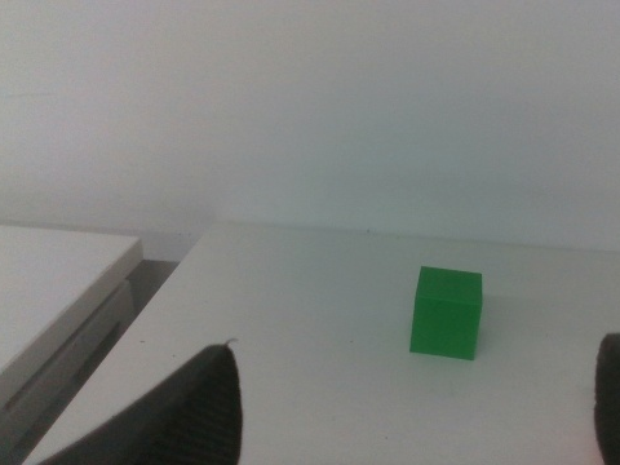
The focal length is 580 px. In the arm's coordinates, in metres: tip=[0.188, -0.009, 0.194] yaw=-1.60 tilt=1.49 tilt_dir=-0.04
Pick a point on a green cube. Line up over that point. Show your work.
Green cube: at (447, 295)
Spot straight below the gripper: below the picture
Gap right in the picture ≈ 0.052 m
Gap up in the picture ≈ 0.283 m
Picture right, in the arm's axes = (cos(yaw), sin(yaw)) = (cos(-1.60), sin(-1.60)) = (-0.029, -1.000)
Picture up, in the arm's axes = (-sin(yaw), cos(yaw)) = (1.000, -0.029)
Move = gap right × picture right + gap up × picture up = 0.052 × (-0.029, -1.000) + 0.283 × (1.000, -0.029) = (0.281, -0.060) m
Target = tip + move = (0.188, -0.009) + (0.281, -0.060) = (0.469, -0.069) m
Distance to move = √(0.281² + (-0.060)²) = 0.287 m
Lined up before moving (within 0.02 m)? 0.287 ≥ 0.02, so no
